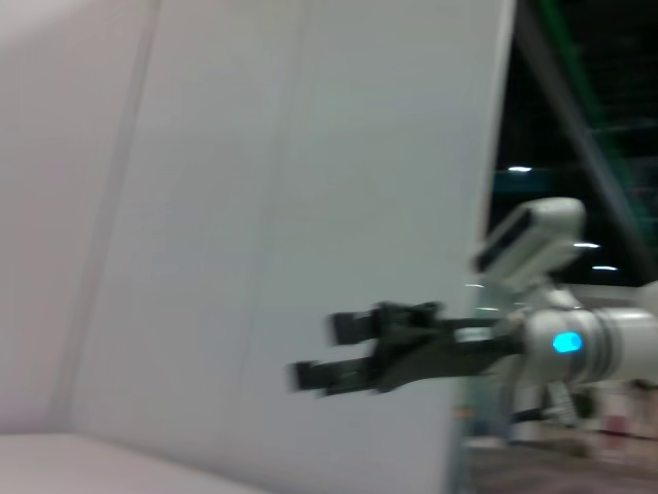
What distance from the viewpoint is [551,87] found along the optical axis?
4.632 meters

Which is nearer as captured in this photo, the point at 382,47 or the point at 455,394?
the point at 455,394

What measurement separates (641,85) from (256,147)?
14.286 feet

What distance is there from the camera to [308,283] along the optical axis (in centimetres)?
102.1

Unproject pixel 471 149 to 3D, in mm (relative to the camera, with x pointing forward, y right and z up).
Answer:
(984, 233, 158)

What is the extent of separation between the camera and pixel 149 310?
1135mm

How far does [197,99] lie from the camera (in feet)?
3.952

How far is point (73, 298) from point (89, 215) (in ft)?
0.526

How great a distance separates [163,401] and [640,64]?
14.629ft

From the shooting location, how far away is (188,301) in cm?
110.9

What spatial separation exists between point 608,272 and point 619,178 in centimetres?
81.8

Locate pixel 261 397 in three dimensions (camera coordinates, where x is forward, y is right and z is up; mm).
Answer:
(1002, -97, -235)

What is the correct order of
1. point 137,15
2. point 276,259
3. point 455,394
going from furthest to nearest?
point 137,15 > point 276,259 > point 455,394

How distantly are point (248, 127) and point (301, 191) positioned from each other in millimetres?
179

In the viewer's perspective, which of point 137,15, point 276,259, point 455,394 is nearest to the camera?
point 455,394

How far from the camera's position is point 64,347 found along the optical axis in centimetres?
117.3

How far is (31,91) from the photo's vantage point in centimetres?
114.6

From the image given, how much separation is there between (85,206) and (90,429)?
1.348 ft

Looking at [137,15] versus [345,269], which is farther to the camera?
[137,15]

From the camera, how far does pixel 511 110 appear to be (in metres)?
5.032

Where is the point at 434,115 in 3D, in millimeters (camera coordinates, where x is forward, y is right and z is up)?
(1016, 181, 218)

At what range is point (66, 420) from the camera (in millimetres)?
1154

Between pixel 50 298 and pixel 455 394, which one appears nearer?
pixel 455 394
